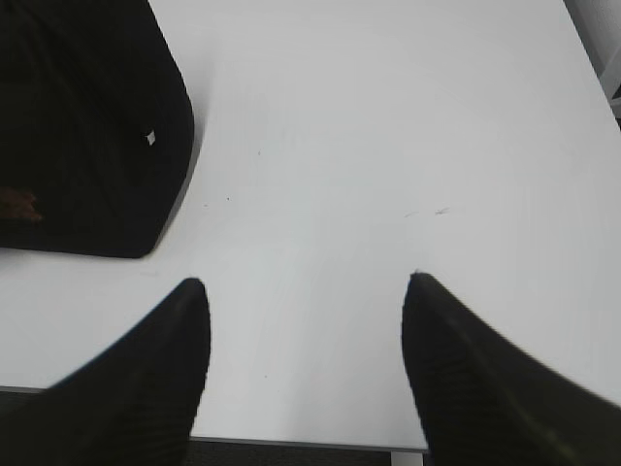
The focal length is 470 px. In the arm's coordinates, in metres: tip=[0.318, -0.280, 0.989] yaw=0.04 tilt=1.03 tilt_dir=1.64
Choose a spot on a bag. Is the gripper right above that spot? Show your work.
Bag: pixel (98, 121)
Spot straight below the gripper: (316, 453)
Error right in the picture ≈ -0.135 m
Error up in the picture ≈ 0.180 m
Picture right, in the arm's axes = (cos(yaw), sin(yaw)) = (cos(0.04), sin(0.04)) = (0.999, 0.040)
Picture up, in the arm's axes = (-sin(yaw), cos(yaw)) = (-0.040, 0.999)
Move = error right * picture right + error up * picture up = -0.135 * (0.999, 0.040) + 0.180 * (-0.040, 0.999) = (-0.142, 0.174) m
Target = tip + move = (0.318, -0.280) + (-0.142, 0.174) = (0.176, -0.106) m
Length of the move = sqrt((-0.142)^2 + 0.174^2) = 0.225 m
Lined up (within 0.02 m)? 0.225 >= 0.02, so no
